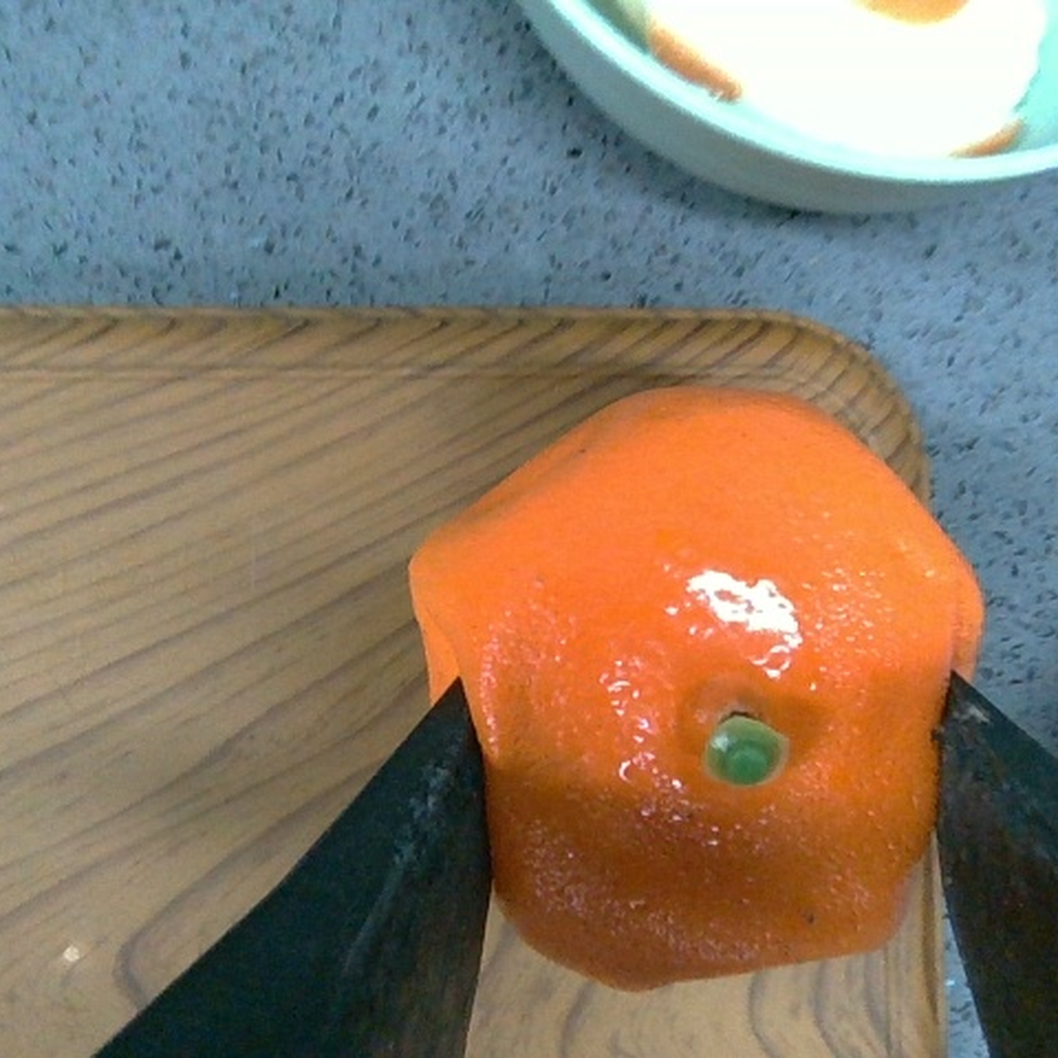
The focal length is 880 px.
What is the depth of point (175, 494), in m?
0.15
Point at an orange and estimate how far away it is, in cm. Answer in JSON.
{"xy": [702, 618], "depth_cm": 8.4}
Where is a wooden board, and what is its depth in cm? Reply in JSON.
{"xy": [177, 505], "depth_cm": 14.7}
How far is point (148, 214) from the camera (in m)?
0.16
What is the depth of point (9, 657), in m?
0.14
